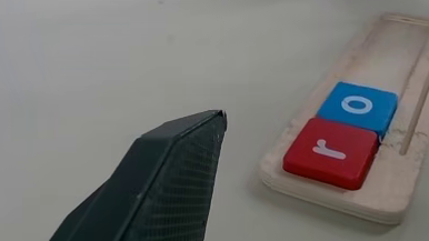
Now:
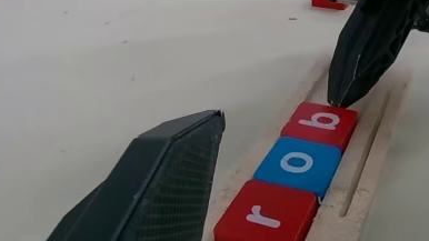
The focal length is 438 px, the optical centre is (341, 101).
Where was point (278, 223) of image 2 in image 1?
[343, 155]
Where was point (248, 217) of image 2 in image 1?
[314, 149]
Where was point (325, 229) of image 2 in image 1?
[385, 164]
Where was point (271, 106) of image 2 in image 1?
[319, 56]
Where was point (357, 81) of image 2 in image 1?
moved
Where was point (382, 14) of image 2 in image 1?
moved
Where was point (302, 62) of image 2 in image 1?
[345, 19]
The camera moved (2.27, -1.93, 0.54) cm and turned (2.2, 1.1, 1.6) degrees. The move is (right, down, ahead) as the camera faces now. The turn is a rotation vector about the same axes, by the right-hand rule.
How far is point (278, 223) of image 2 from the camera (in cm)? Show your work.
Same point in image 1: (343, 155)
Lens distortion: small
Corrected for the turn = (343, 155) rotated by (-2.2, -1.1, -1.6) degrees = (336, 172)
Disparity in x = 336 - 278 = 58 px
Pixels from centre = 336 - 341 = -5 px
Depth = (focal length * move right - pixels from centre * move ahead) / disparity = (438 * 2.27 - (-5) * 0.54) / 58 = (994.26 - (-2.7)) / 58 = 996.96 / 58 = 17.2 cm
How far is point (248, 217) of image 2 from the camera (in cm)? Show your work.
Same point in image 1: (314, 149)
Lens distortion: small
Corrected for the turn = (314, 149) rotated by (-2.2, -1.1, -1.6) degrees = (307, 167)
Disparity in x = 307 - 248 = 59 px
Pixels from centre = 307 - 341 = -34 px
Depth = (focal length * move right - pixels from centre * move ahead) / disparity = (438 * 2.27 - (-34) * 0.54) / 59 = (994.26 - (-18.36)) / 59 = 1012.62 / 59 = 17.2 cm
